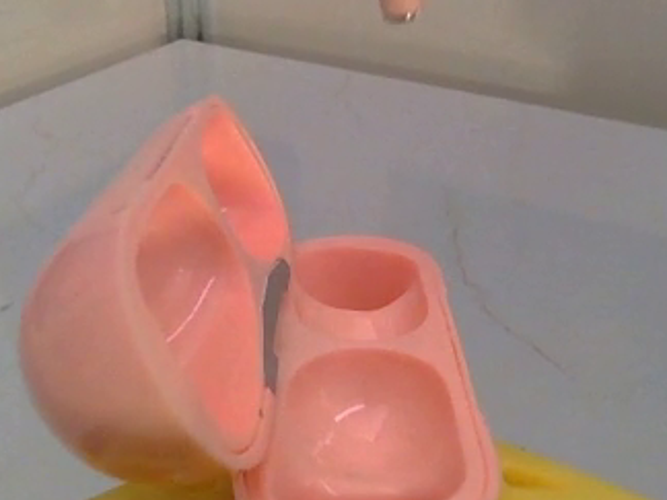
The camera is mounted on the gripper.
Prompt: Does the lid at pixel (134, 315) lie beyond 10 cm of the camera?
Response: No

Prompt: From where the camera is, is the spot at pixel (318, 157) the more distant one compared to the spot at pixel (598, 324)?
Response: Yes

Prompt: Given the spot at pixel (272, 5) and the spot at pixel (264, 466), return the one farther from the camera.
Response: spot at pixel (272, 5)

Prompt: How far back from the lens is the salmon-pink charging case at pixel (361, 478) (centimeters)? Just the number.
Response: 7

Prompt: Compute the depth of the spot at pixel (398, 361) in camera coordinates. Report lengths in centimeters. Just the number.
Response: 8

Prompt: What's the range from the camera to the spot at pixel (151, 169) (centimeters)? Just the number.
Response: 7

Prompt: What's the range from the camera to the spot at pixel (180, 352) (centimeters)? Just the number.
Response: 7

